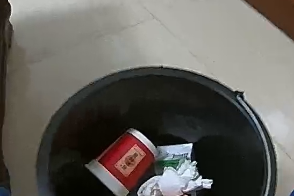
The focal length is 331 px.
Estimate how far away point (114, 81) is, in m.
0.38
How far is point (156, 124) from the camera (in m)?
0.45
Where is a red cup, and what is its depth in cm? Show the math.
Position in the image: (127, 162)
Edges: (103, 183), (148, 138)
Size in the image = sqrt((148 - 103)^2 + (183 - 138)^2) = 64 px
True size: about 8.1 cm
Depth = focal length * true size / size in the image = 331 * 8.1 / 64 = 41.9 cm
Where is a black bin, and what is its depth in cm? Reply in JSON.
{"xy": [259, 145], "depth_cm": 33.9}
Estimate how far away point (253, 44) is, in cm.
80.4
